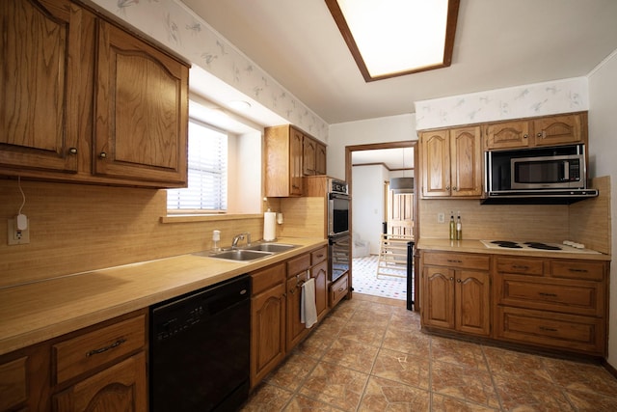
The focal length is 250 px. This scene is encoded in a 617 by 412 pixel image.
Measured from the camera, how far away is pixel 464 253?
2.37m

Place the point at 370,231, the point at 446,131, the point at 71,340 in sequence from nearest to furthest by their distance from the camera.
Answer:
the point at 71,340
the point at 446,131
the point at 370,231

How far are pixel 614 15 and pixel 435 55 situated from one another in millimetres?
1001

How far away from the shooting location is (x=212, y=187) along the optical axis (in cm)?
248

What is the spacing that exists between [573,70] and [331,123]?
8.00 ft

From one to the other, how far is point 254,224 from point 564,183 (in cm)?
285

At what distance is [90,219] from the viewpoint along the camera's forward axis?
1.38 meters

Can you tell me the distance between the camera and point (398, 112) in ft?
10.3

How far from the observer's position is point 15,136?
0.90 m

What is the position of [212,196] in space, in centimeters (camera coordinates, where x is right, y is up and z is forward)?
(-95, 10, 248)

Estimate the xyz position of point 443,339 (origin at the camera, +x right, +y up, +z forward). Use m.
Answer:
(1.31, -1.29, 2.43)

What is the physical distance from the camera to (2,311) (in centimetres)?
86

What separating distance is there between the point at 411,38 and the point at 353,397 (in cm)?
250

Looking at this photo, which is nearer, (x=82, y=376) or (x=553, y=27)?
(x=82, y=376)

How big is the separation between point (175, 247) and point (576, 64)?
3546 millimetres

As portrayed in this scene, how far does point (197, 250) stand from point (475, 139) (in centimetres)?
289

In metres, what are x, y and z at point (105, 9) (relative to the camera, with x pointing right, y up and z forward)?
(-0.93, 0.90, 1.15)

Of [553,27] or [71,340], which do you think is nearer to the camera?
[71,340]

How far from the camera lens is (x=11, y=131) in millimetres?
894

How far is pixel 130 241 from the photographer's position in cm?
156

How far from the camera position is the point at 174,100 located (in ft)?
4.83

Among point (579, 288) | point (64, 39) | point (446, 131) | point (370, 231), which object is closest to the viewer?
point (64, 39)

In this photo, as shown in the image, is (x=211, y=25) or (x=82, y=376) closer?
(x=82, y=376)
